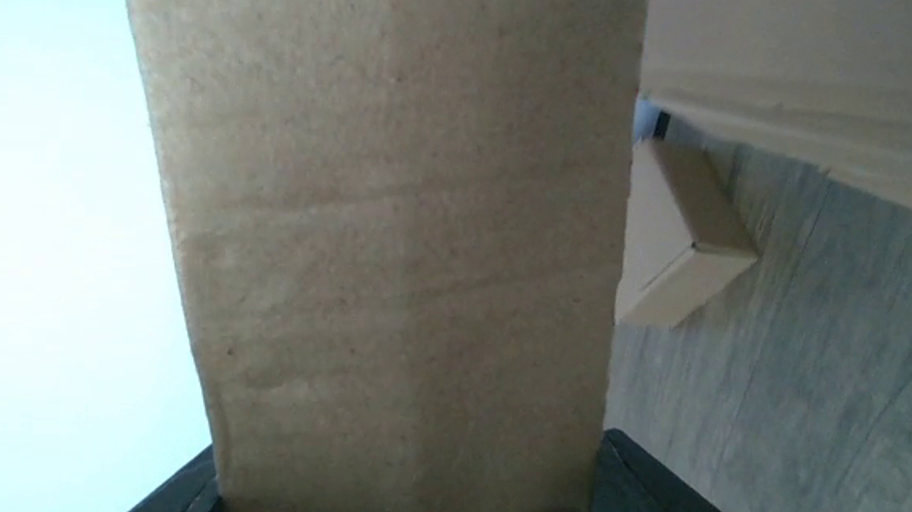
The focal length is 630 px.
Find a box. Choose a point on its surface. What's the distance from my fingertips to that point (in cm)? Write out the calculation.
Where the fingertips would meet: at (424, 467), depth ≈ 9.5 cm
Box: at (690, 248), depth ≈ 43.0 cm
Forward = object depth - fingertip depth = 43.0 - 9.5 = 33.5 cm
Right of the fingertips ≈ 18.9 cm
Down from the fingertips ≈ -2.9 cm
Distance = √(forward² + right² + down²) = √(33.5² + 18.9² + (-2.9)²) = 38.6 cm
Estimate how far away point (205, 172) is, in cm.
6.4
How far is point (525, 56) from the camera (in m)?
0.066
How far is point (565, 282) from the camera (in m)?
0.075
